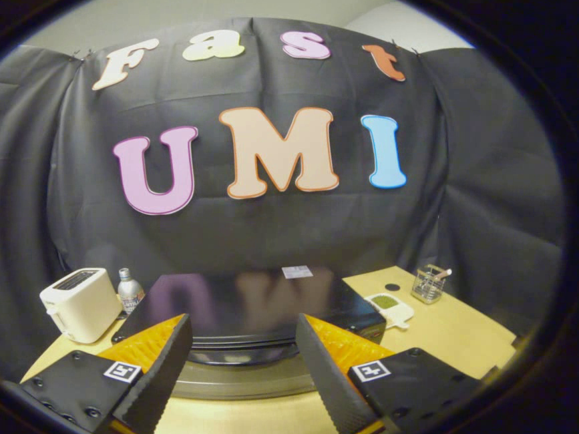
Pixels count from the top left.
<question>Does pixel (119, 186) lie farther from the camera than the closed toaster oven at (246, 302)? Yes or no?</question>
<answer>yes</answer>
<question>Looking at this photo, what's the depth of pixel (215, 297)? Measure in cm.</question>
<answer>I'd estimate 28.0 cm.</answer>
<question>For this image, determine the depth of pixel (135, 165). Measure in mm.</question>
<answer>547 mm, roughly.</answer>
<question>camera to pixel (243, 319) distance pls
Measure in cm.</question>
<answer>About 22.9 cm.</answer>
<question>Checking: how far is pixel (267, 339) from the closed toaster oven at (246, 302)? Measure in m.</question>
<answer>It's about 0.085 m.</answer>
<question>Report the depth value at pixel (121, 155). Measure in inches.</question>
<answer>Pixel (121, 155) sits about 20.8 in away.</answer>
